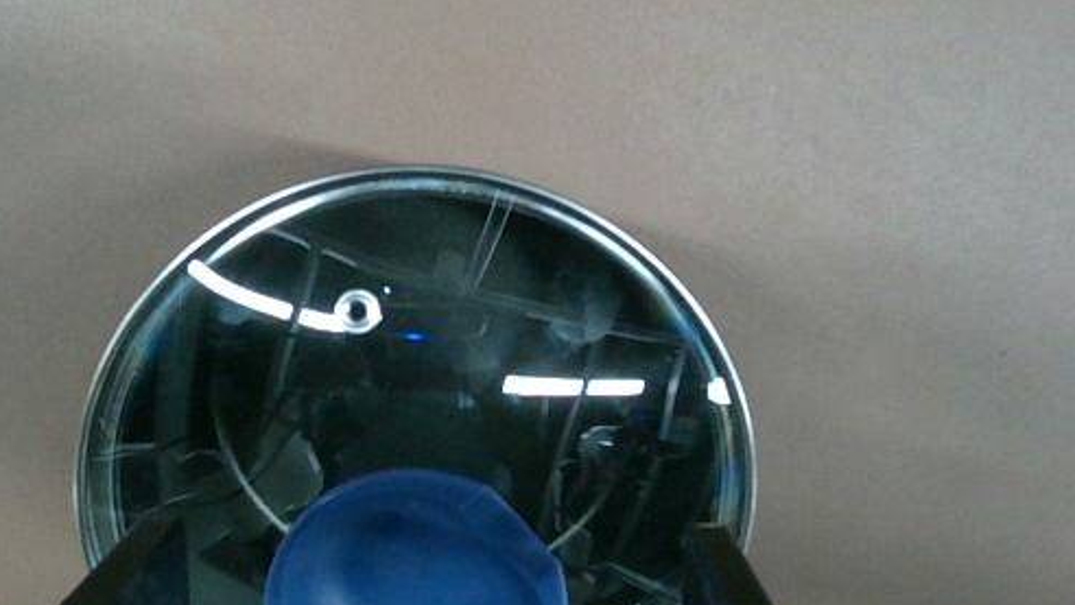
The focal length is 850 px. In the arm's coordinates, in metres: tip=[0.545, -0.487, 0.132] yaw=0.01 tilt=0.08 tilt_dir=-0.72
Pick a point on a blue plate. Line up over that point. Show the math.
Blue plate: pixel (418, 590)
Going straight down, the gripper lands at: (436, 558)
Offset right in the image ≈ -0.004 m
Offset up in the image ≈ -0.007 m
Image right, in the arm's axes = (cos(yaw), sin(yaw)) = (cos(0.01), sin(0.01)) = (1.000, 0.010)
Image up, in the arm's axes = (-sin(yaw), cos(yaw)) = (-0.010, 1.000)
Move = offset right × image right + offset up × image up = -0.004 × (1.000, 0.010) + (-0.007) × (-0.010, 1.000) = (-0.004, -0.007) m
Goal = tip + move = (0.545, -0.487) + (-0.004, -0.007) = (0.541, -0.494) m
Length of the move = √((-0.004)² + (-0.007)²) = 0.008 m
Lined up before moving (within 0.02 m)? 0.008 < 0.02, so yes
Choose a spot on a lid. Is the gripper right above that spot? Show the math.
Lid: pixel (379, 319)
Going straight down, the gripper lands at: (436, 558)
Offset right in the image ≈ -0.016 m
Offset up in the image ≈ 0.033 m
Image right, in the arm's axes = (cos(yaw), sin(yaw)) = (cos(0.01), sin(0.01)) = (1.000, 0.010)
Image up, in the arm's axes = (-sin(yaw), cos(yaw)) = (-0.010, 1.000)
Move = offset right × image right + offset up × image up = -0.016 × (1.000, 0.010) + 0.033 × (-0.010, 1.000) = (-0.016, 0.033) m
Goal = tip + move = (0.545, -0.487) + (-0.016, 0.033) = (0.529, -0.454) m
Length of the move = √((-0.016)² + 0.033²) = 0.037 m
Lined up (within 0.02 m)? 0.037 ≥ 0.02, so no
